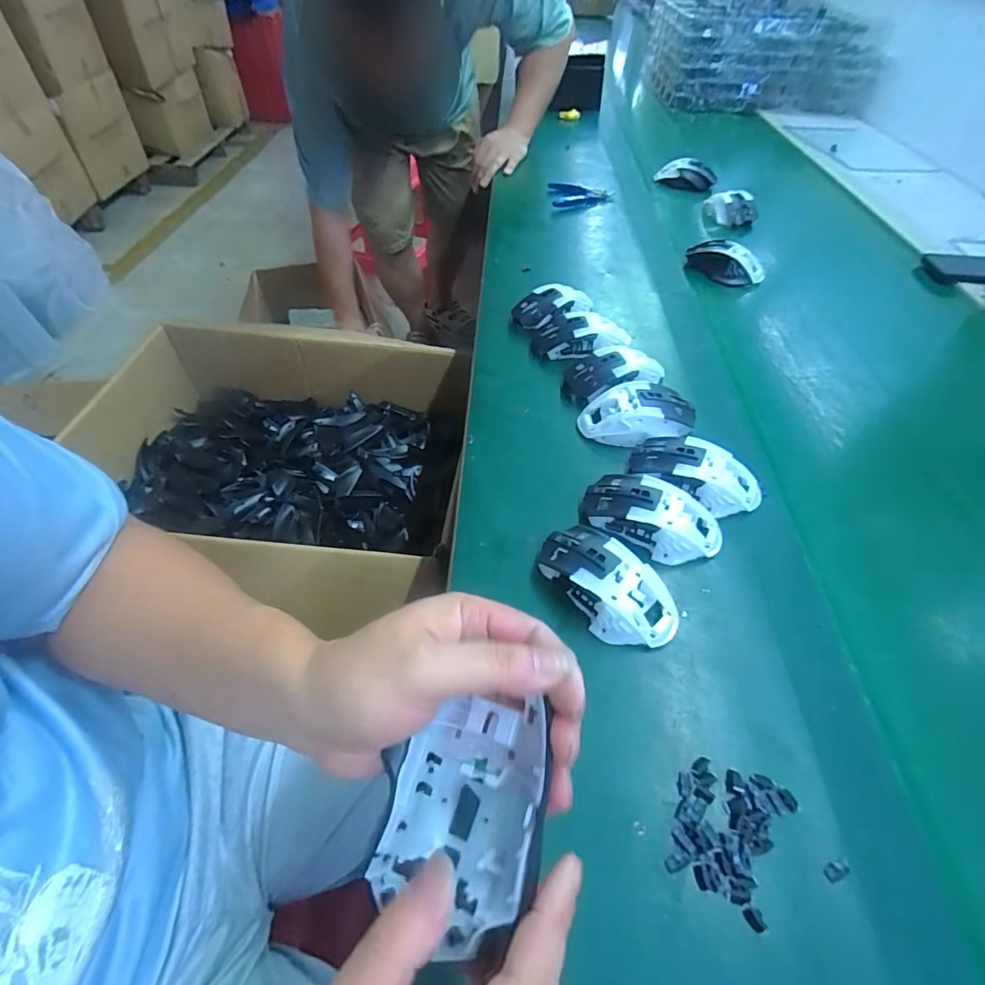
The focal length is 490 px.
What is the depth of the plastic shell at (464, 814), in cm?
21.2
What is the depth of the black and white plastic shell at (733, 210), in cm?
83.4
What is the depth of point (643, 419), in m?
0.479
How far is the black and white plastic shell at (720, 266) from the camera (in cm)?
70.4
